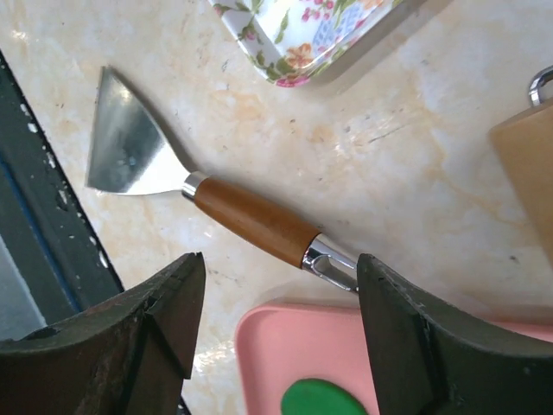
[request] Which is closer to where the photo was taken from, point column 144, row 220 or point column 25, row 158?
[reply] Point column 144, row 220.
[request] Which is closer to where the photo was taken from, point column 462, row 322 or point column 250, row 270?
[reply] Point column 462, row 322.
[request] I'm wondering how far point column 123, row 272 is from point column 23, row 34. Roughly is fine. Write numbers in words.
[reply] Eight inches.
